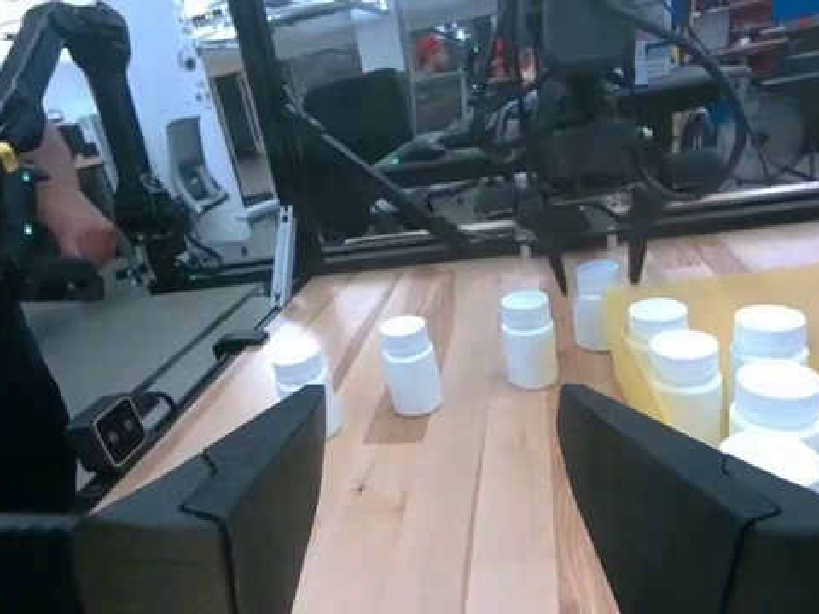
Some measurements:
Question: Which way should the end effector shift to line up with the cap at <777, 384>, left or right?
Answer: Right.

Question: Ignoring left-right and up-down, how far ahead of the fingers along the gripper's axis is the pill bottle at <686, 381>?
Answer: 0.182 metres.

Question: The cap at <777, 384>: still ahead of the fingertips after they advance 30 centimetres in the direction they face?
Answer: No.

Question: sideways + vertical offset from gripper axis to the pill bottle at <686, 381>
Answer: Right: 0.155 metres / down: 0.091 metres.

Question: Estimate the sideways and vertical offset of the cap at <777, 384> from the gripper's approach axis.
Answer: Right: 0.175 metres / down: 0.071 metres.

